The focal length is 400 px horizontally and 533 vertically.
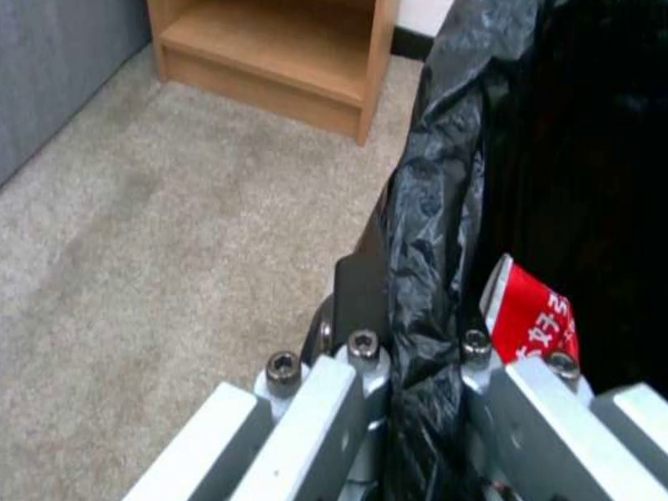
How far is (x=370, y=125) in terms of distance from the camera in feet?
2.340

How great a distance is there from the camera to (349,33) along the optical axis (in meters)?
0.794

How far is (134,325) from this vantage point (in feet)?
1.528

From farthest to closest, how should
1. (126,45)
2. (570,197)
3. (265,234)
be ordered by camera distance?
1. (126,45)
2. (265,234)
3. (570,197)

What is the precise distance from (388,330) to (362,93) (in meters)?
0.612

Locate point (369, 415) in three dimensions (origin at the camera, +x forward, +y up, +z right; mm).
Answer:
(95, -29, 8)

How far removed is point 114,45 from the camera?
71.8 cm

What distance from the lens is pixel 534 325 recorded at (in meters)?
0.241

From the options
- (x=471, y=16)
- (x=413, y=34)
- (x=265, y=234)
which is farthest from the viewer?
(x=413, y=34)

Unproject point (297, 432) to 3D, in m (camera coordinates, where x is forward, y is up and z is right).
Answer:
(0.074, -0.025, -0.007)

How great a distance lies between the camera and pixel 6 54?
0.528 metres

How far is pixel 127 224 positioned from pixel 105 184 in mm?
76

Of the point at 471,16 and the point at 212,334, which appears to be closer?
the point at 471,16

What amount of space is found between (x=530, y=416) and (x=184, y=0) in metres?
0.823

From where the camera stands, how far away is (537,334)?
0.776ft

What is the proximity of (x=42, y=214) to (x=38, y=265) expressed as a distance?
7.2 centimetres

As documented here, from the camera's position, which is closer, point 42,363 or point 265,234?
point 42,363

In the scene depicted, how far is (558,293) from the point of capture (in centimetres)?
24.8

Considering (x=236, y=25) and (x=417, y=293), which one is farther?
(x=236, y=25)

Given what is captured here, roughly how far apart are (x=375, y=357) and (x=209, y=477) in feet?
0.142

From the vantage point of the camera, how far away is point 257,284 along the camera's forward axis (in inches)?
20.26

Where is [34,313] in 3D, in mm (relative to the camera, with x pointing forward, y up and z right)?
(463, -53, -335)

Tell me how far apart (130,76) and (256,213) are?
36.3cm
